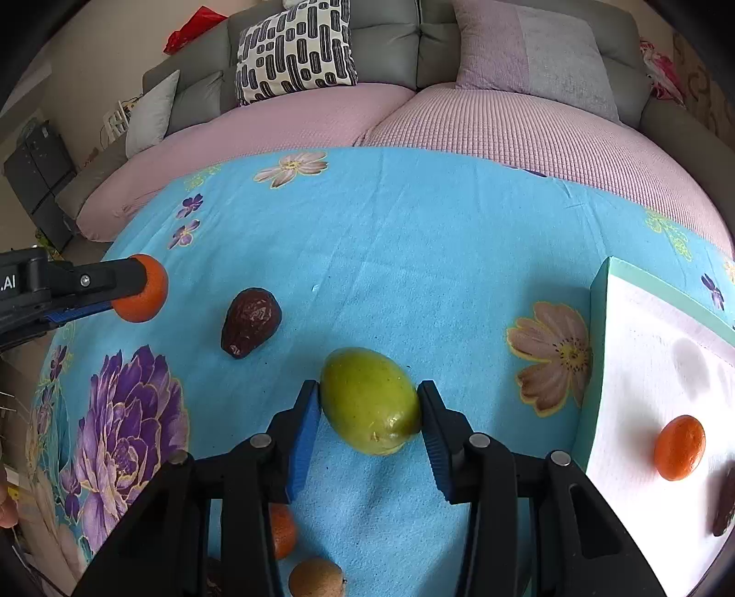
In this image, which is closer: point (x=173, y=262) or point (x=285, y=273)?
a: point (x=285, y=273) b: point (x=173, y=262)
a

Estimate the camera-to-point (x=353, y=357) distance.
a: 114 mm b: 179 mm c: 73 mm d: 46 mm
a

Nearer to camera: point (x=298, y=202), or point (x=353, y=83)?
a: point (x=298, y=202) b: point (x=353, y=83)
a

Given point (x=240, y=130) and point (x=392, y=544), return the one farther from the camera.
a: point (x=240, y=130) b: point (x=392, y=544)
a

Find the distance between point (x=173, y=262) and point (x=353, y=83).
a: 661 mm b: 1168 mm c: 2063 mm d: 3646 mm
a

